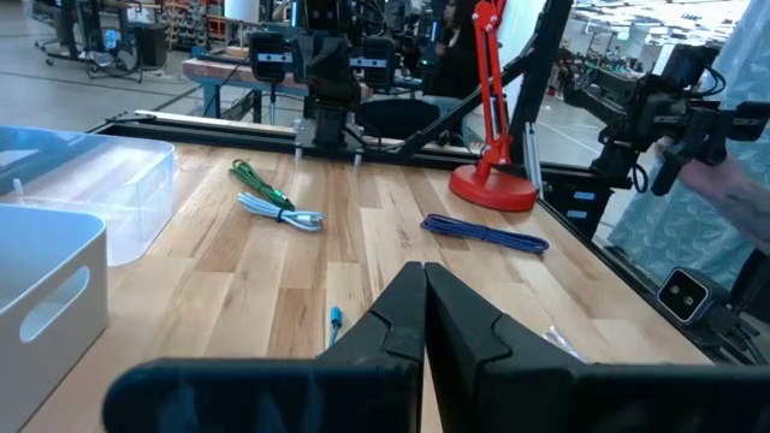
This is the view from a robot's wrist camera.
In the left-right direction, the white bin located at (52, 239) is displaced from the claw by 0.25 meters left.
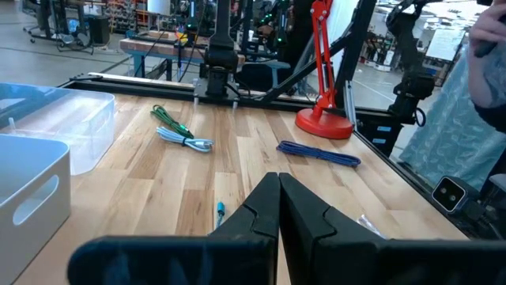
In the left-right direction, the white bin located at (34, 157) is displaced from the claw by 0.25 meters left.
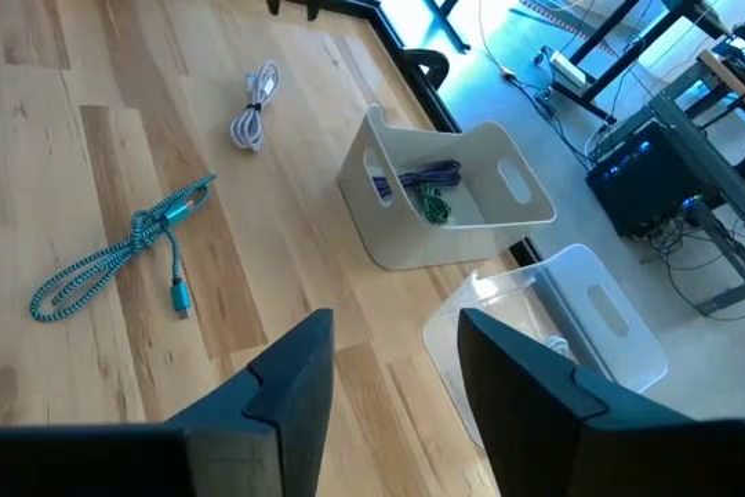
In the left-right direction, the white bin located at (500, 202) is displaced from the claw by 0.15 meters right.
